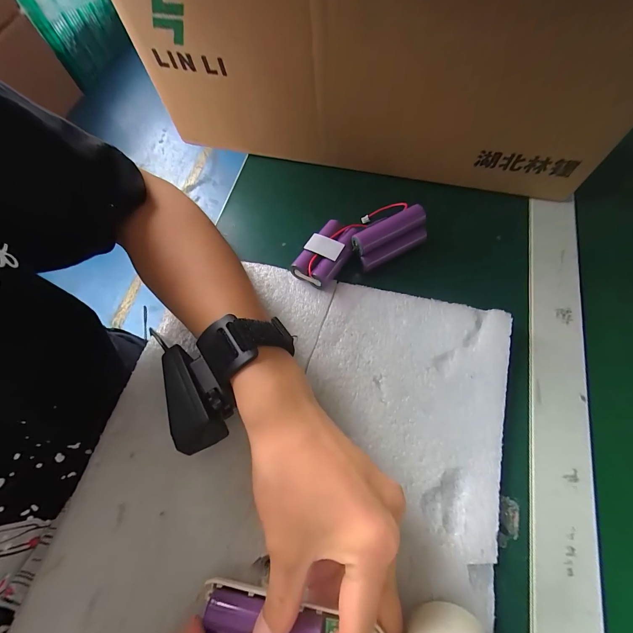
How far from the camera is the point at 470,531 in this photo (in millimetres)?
193

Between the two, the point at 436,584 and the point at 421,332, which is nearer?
the point at 436,584

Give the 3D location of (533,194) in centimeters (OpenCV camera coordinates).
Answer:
(21.0, -11.8, 29.3)

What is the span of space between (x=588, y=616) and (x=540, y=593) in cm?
2.7

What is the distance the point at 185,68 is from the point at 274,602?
0.39 meters

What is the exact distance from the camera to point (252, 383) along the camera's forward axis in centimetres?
17.2

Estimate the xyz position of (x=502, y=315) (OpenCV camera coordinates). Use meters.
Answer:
(0.144, -0.001, 0.235)

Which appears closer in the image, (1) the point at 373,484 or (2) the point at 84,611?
(1) the point at 373,484

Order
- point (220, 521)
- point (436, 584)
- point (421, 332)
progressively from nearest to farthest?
1. point (436, 584)
2. point (220, 521)
3. point (421, 332)

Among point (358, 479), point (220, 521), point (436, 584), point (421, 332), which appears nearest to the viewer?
point (358, 479)

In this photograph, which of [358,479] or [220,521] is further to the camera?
[220,521]

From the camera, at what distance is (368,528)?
0.460 feet

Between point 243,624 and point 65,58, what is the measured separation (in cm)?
216.4

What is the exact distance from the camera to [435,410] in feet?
0.72

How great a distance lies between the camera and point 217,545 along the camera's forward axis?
7.79 inches

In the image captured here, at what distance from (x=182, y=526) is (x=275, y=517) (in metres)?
0.09

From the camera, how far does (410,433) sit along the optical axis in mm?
217

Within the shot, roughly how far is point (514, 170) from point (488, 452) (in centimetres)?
24.2

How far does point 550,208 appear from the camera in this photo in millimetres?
296

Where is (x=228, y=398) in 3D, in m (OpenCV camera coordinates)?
(-0.056, 0.053, 0.195)

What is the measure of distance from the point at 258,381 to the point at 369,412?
0.10 metres

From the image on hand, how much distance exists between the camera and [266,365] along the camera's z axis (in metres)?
0.18

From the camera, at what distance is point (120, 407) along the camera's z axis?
0.23 meters
